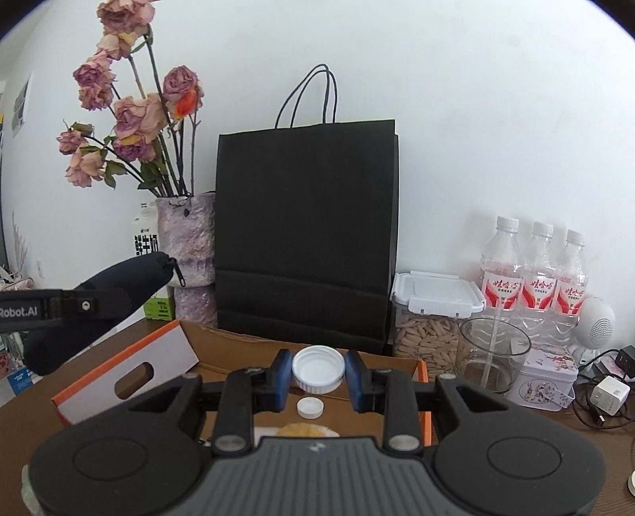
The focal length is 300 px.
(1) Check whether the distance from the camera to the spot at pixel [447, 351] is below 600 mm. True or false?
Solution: true
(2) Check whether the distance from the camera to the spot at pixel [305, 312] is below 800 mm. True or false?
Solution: true
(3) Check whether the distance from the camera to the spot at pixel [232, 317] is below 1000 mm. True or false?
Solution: true
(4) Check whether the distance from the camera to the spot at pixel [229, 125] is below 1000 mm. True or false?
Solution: true
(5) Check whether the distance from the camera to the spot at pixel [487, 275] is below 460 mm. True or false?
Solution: true
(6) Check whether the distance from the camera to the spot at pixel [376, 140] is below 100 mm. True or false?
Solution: false
